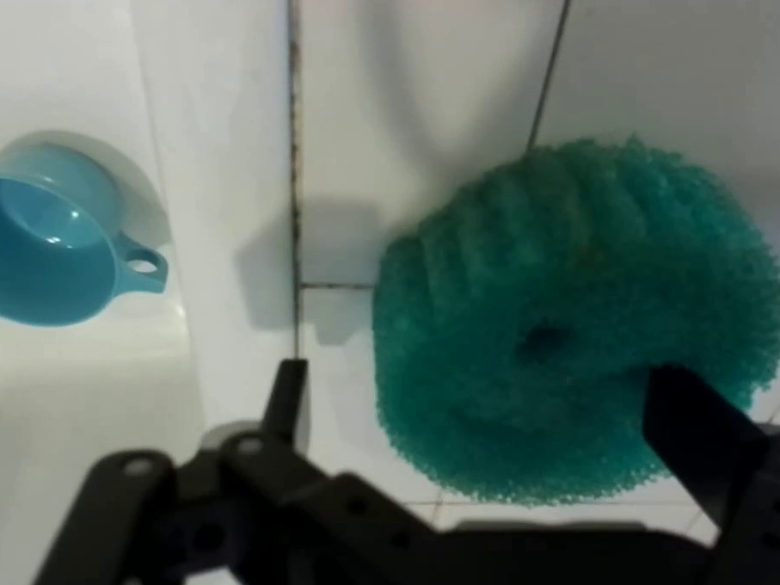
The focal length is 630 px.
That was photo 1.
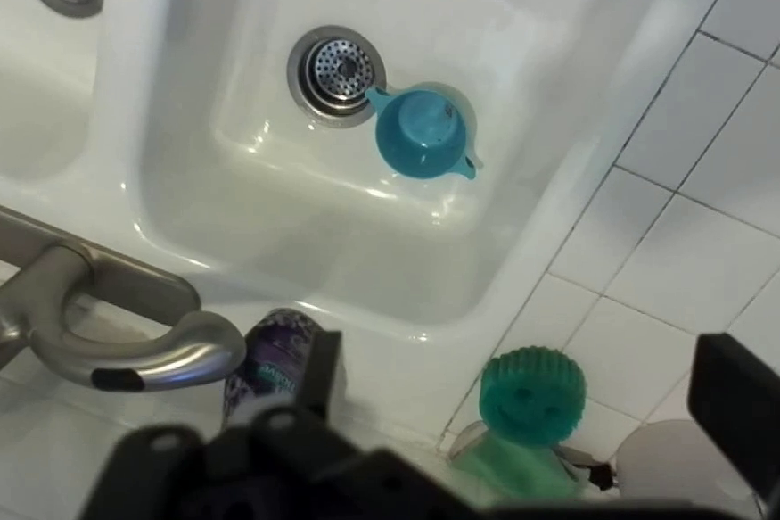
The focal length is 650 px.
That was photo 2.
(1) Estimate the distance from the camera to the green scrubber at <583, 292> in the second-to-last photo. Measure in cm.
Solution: 12.6 cm.
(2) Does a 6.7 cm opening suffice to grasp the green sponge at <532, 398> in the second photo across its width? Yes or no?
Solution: No.
